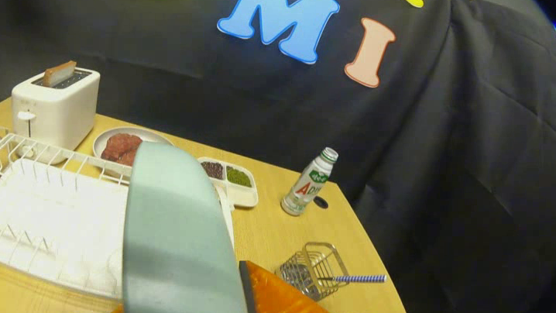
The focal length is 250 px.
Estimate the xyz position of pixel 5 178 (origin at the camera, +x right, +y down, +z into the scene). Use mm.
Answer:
(-456, 38, 240)

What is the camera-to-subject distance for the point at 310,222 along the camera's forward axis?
0.603 meters

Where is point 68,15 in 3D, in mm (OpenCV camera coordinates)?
(-551, -482, 418)

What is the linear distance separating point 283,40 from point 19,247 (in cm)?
85.7

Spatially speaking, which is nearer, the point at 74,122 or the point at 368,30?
the point at 74,122

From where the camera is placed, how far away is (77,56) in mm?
499

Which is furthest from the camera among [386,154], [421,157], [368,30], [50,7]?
[386,154]

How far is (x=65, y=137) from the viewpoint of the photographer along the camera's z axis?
0.347 meters

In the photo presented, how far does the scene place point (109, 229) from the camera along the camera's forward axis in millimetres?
305

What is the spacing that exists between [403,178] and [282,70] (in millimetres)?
665

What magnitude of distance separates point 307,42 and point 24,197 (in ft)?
2.853

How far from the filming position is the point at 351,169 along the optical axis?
107.4cm

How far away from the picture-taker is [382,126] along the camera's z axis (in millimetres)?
1013

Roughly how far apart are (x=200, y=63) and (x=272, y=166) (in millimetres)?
421

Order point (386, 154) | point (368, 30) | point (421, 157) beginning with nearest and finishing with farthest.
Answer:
point (368, 30), point (421, 157), point (386, 154)

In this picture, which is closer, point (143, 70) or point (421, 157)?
point (143, 70)

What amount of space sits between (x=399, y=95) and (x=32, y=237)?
4.024 ft

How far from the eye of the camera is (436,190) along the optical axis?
828 millimetres

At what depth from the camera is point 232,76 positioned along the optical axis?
28.60 inches

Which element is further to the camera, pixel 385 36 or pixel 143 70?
pixel 385 36

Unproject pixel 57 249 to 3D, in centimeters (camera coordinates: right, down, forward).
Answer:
(-29.1, 14.8, 22.3)

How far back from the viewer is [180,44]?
2.019 ft

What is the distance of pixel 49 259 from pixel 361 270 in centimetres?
59.4
